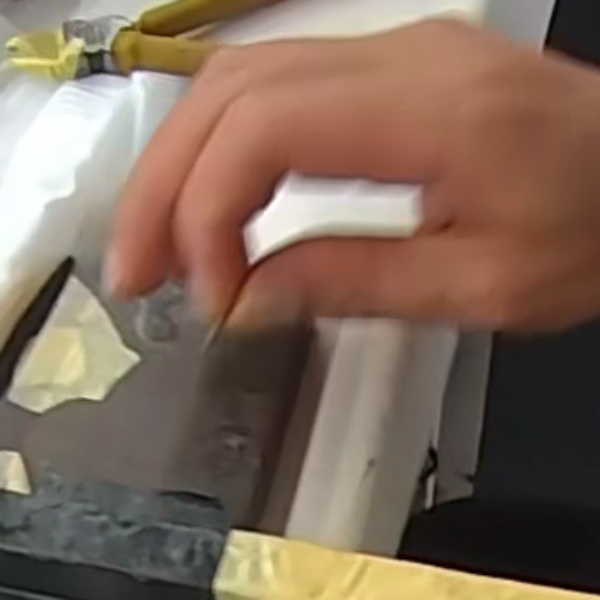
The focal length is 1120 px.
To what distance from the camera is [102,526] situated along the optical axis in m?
0.224

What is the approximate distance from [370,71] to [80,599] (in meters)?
0.123

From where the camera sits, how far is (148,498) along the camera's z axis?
25.4 cm

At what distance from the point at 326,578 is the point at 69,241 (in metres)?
0.130

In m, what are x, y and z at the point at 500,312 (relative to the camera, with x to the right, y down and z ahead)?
(0.044, 0.003, 0.245)

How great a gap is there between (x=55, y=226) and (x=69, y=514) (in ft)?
0.327

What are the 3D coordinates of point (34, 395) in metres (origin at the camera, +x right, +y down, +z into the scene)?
(-0.065, 0.023, 0.276)

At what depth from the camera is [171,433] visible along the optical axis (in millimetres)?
266

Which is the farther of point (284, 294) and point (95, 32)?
point (95, 32)

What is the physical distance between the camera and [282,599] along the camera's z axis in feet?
0.697

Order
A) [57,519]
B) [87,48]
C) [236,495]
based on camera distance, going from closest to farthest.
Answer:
[57,519], [236,495], [87,48]

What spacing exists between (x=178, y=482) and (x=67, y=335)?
0.053 m

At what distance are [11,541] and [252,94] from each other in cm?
10.1

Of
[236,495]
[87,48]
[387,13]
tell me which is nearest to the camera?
[236,495]

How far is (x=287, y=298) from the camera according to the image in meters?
0.242

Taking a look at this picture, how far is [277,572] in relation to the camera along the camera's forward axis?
0.215 m

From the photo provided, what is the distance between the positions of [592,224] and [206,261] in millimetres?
83

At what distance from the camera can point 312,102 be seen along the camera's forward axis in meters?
0.228

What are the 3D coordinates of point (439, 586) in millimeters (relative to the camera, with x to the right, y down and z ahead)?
(26, 53, 212)

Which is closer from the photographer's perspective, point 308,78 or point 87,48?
point 308,78

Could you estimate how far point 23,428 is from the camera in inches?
10.59

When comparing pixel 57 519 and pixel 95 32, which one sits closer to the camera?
pixel 57 519

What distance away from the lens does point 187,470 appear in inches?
10.22
